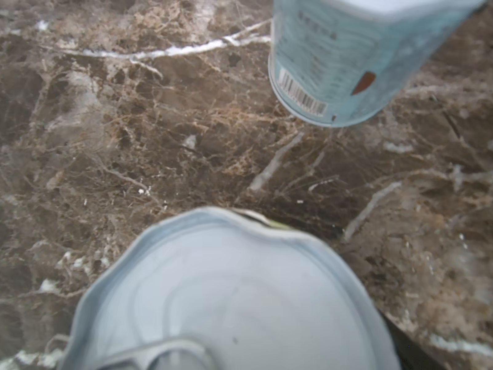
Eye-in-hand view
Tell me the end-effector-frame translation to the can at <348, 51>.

1.4 inches to the right; 3.7 inches up; 0.8 inches forward

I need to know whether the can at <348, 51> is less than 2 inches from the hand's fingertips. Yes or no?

No

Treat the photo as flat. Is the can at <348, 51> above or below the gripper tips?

Above

